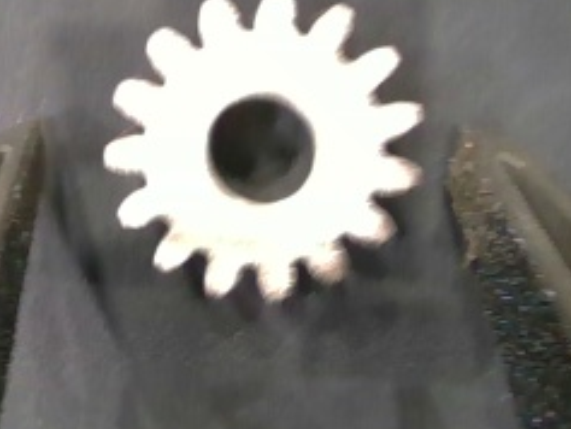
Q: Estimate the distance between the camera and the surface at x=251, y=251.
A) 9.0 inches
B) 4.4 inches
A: B
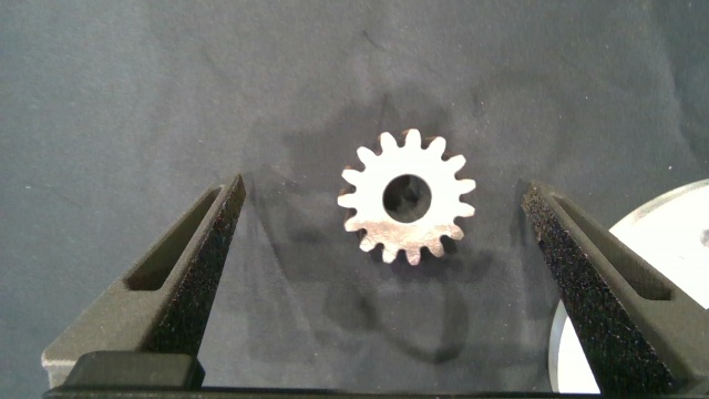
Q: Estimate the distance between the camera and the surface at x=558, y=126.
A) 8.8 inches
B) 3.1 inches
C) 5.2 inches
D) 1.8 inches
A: C
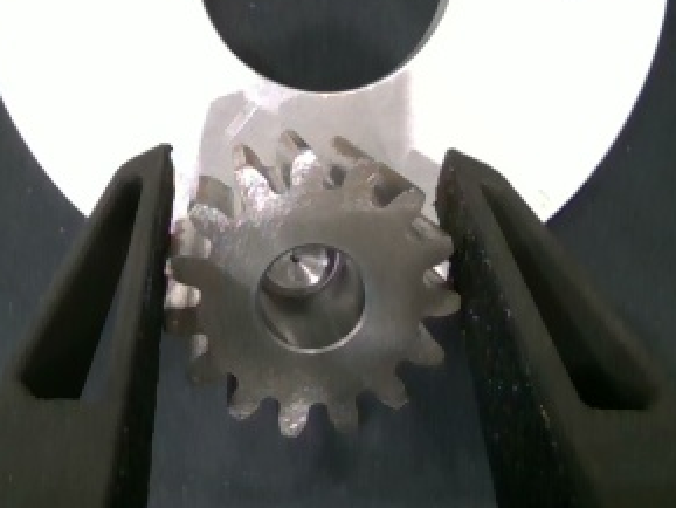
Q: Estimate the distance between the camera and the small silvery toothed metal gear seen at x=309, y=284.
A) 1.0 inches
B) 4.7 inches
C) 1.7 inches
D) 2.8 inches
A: B
